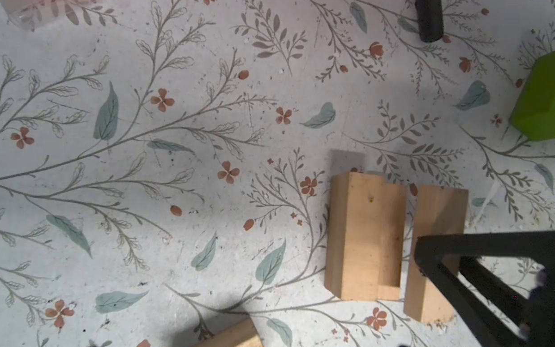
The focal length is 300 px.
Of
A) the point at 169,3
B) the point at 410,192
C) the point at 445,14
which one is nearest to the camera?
the point at 169,3

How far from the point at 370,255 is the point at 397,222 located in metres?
0.036

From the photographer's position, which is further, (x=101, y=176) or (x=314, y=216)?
(x=314, y=216)

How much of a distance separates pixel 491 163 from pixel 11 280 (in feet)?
1.155

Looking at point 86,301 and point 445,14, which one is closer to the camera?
point 86,301

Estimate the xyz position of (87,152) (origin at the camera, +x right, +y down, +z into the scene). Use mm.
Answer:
(-121, -12, 182)

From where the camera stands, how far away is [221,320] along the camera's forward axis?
19.5cm

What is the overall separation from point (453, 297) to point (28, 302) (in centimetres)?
24.2

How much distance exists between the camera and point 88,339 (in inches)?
6.78

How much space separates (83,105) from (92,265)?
0.313 ft

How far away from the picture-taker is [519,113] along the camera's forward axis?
0.875 ft

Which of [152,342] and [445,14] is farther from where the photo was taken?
[445,14]

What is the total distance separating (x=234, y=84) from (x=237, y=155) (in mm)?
46

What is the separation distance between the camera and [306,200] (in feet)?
0.717

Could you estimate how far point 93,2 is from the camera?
0.627 feet

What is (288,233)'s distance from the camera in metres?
0.213

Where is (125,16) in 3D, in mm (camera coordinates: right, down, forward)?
(-101, -96, 196)

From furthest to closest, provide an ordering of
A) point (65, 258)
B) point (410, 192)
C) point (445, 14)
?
1. point (445, 14)
2. point (410, 192)
3. point (65, 258)

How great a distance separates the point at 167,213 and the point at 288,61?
0.431ft

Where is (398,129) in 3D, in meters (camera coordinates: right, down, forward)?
(0.090, -0.031, 0.243)

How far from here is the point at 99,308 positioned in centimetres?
17.6

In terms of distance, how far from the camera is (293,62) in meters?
0.225

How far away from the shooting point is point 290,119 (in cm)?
22.1
